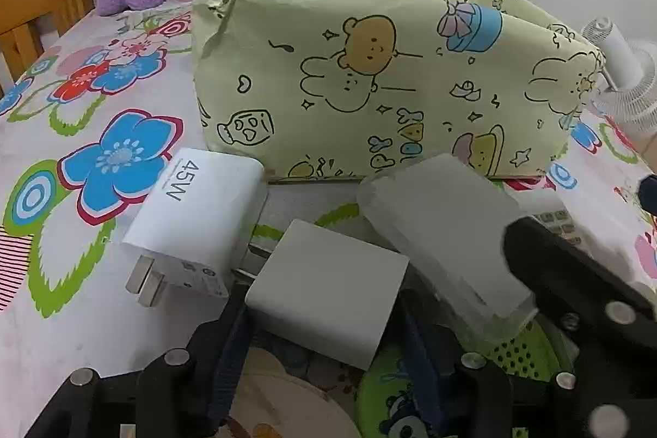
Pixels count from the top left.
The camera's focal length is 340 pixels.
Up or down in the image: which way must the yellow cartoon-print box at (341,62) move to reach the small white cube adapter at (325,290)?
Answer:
down
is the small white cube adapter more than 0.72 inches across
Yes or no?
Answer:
yes
